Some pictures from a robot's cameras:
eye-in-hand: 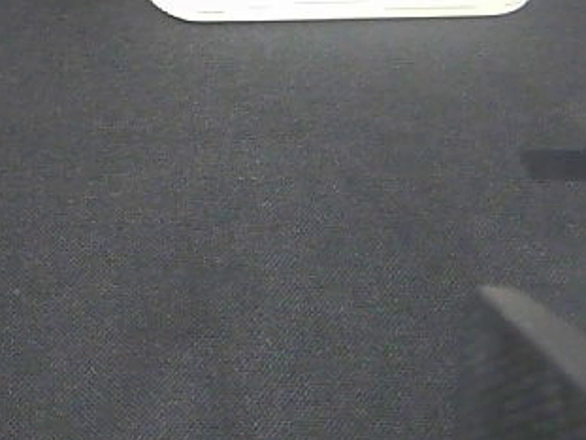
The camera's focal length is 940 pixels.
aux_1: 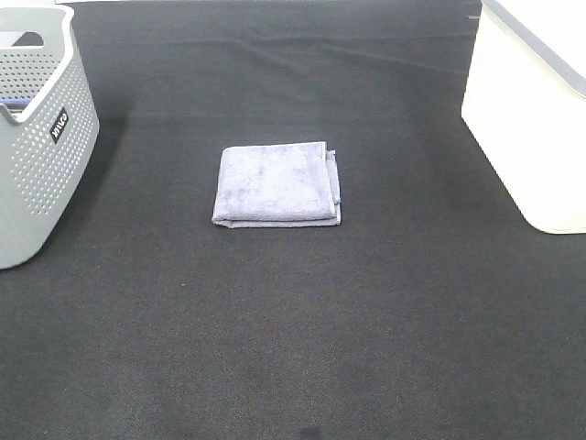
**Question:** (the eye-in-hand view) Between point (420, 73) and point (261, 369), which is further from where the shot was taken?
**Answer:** Point (420, 73).

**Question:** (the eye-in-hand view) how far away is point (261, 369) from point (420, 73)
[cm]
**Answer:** Approximately 19.4 centimetres.

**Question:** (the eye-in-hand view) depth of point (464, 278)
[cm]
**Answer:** Approximately 43.7 centimetres.

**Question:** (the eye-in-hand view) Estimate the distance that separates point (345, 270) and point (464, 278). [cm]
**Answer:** Approximately 5.3 centimetres.

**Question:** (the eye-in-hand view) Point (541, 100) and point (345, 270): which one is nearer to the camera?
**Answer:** Point (345, 270).

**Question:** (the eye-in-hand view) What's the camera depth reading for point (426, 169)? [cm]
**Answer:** Approximately 46.9 centimetres.

